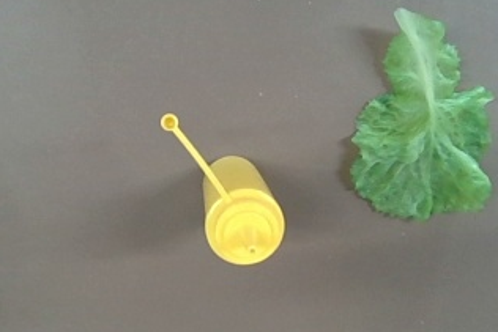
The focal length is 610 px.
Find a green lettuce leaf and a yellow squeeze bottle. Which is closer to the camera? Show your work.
Green lettuce leaf: at (421, 139), depth ≈ 47.7 cm
Yellow squeeze bottle: at (246, 225), depth ≈ 35.5 cm
Comparison: 35.5 < 47.7
Closer to the camera: yellow squeeze bottle
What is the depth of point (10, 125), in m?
0.489
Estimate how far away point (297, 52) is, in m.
0.481
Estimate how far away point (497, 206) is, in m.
0.507
